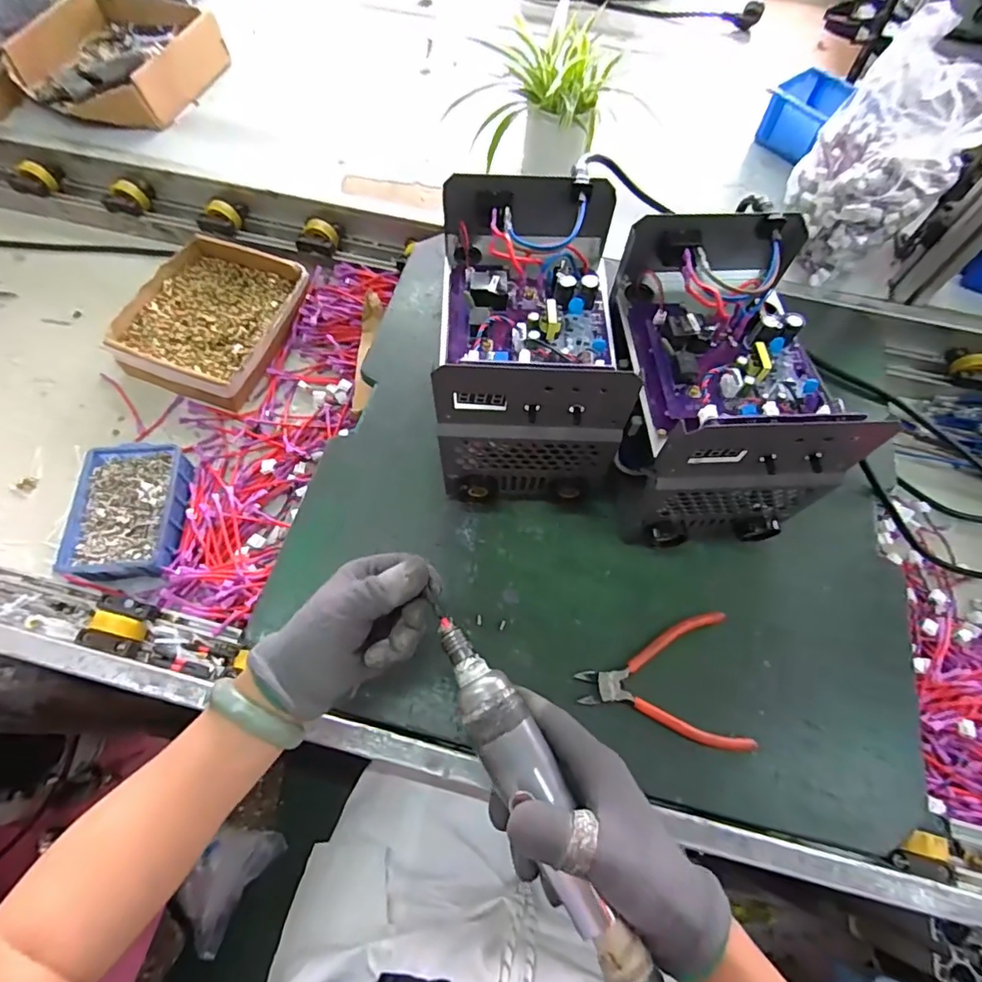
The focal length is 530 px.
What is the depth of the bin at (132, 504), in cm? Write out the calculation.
Edges: (54, 569), (181, 451)
True span across the view ≈ 19.2 cm
Span in the image = √((181 - 54)² + (569 - 451)²) = 173 px
Depth = focal length × true span / span in the image = 530 × 19.2 / 173 = 58.8 cm
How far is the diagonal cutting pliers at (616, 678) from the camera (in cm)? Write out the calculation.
Edges: (574, 675), (757, 747)
True span across the view ≈ 16.8 cm
Span in the image = √((757 - 574)² + (747 - 675)²) = 197 px
Depth = focal length × true span / span in the image = 530 × 16.8 / 197 = 45.2 cm
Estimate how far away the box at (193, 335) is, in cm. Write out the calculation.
Edges: (138, 289), (281, 347)
True span across the view ≈ 20.4 cm
Span in the image = √((281 - 138)² + (347 - 289)²) = 154 px
Depth = focal length × true span / span in the image = 530 × 20.4 / 154 = 70.2 cm
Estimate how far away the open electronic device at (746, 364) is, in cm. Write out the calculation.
Edges: (762, 209), (762, 540)
True span across the view ≈ 30.1 cm
Span in the image = 540 - 209 = 331 px
Depth = focal length × true span / span in the image = 530 × 30.1 / 331 = 48.2 cm
